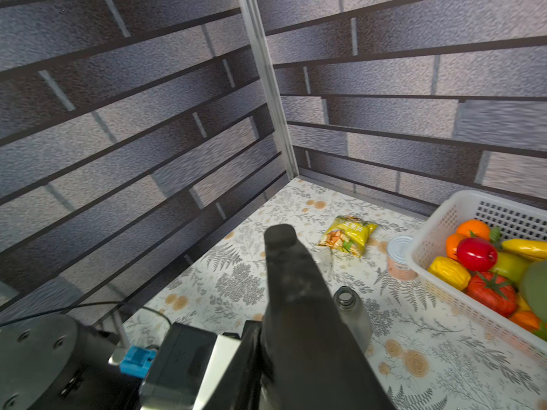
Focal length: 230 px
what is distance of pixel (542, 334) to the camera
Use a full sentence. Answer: The camera is separated from pixel (542, 334) by 30.7 cm.
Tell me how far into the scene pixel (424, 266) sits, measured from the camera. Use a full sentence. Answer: Looking through the camera, pixel (424, 266) is about 45.7 cm away.
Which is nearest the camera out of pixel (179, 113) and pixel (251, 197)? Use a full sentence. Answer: Weighing pixel (179, 113) against pixel (251, 197) for camera distance, the nearer is pixel (179, 113).
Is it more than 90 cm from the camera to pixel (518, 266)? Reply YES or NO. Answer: NO
